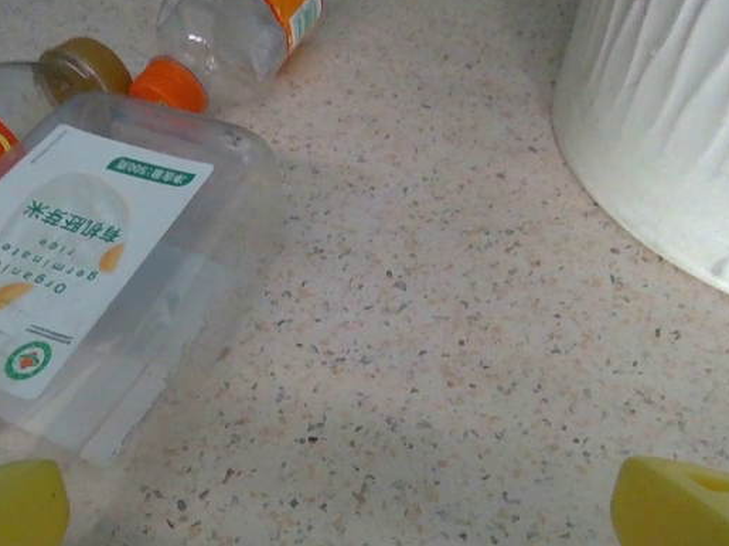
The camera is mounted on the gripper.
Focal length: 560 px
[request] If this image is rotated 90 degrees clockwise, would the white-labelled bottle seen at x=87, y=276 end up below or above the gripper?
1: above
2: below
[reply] 1: above
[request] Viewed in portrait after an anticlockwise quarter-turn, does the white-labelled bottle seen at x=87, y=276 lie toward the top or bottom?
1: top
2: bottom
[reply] 2: bottom
